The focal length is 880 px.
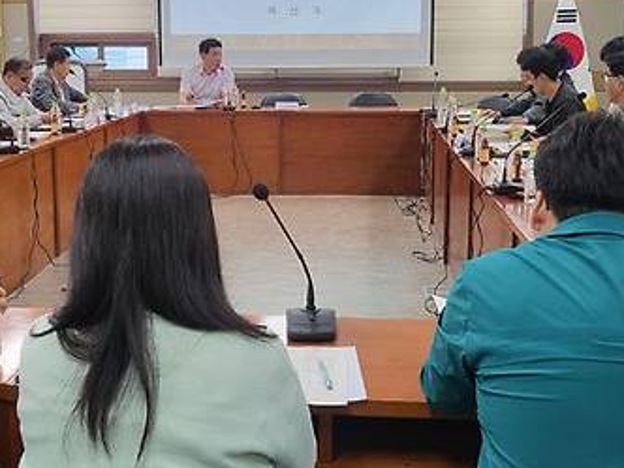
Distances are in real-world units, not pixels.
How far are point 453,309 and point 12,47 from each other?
900 centimetres

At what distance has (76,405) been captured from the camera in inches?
44.5

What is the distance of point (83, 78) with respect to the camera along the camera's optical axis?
8.21 meters

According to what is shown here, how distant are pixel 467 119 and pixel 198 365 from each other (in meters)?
5.42

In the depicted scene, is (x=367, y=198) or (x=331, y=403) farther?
(x=367, y=198)

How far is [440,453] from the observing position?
1782 mm

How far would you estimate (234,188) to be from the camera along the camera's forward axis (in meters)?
7.56

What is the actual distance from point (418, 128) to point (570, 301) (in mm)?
6192

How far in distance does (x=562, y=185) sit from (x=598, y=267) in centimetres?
18

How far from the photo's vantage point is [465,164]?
4734 millimetres

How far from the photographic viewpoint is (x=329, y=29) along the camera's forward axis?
8.94 m

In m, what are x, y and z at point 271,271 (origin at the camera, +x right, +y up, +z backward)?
(-0.24, -0.21, -5.12)

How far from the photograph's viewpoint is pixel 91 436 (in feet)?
3.67

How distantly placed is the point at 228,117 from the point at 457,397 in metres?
6.11

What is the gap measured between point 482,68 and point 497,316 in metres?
8.27

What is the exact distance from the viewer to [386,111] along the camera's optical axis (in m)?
7.29

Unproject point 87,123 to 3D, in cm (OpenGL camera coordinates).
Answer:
(-166, 82, -639)

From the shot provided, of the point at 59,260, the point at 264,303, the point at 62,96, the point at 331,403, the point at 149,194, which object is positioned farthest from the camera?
the point at 62,96

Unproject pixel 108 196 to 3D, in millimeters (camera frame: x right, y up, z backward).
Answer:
(-283, 52, -1206)

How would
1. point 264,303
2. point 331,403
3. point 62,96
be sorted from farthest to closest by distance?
point 62,96 > point 264,303 > point 331,403

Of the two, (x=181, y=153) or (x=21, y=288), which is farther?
(x=21, y=288)

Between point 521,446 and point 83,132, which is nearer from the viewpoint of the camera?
point 521,446

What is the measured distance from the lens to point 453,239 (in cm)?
527
